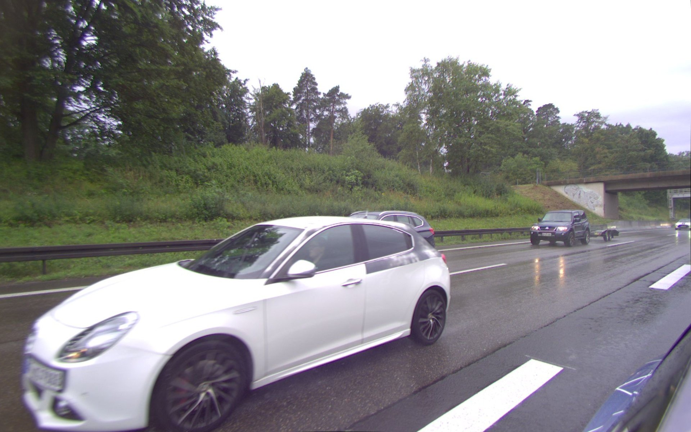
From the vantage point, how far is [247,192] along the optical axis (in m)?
16.9

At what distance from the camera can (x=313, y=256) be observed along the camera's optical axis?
4.62 metres

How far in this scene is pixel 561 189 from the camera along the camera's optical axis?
4617 centimetres

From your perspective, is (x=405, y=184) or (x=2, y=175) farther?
(x=405, y=184)

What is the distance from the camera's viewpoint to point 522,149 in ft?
247

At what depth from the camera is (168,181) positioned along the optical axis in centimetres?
1576

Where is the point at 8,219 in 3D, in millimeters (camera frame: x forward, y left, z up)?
(10061, 9366, -195)

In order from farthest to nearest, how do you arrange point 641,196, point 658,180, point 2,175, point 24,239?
point 641,196, point 658,180, point 2,175, point 24,239

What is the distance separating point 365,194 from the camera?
72.3 feet

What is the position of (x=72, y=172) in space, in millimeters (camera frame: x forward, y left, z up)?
(15137, 11373, 1593)

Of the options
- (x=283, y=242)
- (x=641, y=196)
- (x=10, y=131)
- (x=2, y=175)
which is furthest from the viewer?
(x=641, y=196)

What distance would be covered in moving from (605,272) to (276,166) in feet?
51.9

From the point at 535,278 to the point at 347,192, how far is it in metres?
13.8

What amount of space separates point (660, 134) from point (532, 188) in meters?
58.0

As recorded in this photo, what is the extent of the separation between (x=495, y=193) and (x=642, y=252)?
60.0 feet

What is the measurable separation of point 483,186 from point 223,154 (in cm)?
2310

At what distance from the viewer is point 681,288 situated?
23.6 ft

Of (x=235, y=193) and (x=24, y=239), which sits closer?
(x=24, y=239)

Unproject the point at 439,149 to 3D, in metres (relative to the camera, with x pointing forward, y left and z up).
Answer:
(31.20, -8.65, 5.20)

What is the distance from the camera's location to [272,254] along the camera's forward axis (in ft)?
15.0

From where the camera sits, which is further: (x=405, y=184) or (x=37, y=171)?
(x=405, y=184)

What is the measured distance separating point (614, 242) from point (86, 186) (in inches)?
1018

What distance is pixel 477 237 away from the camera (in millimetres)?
20986
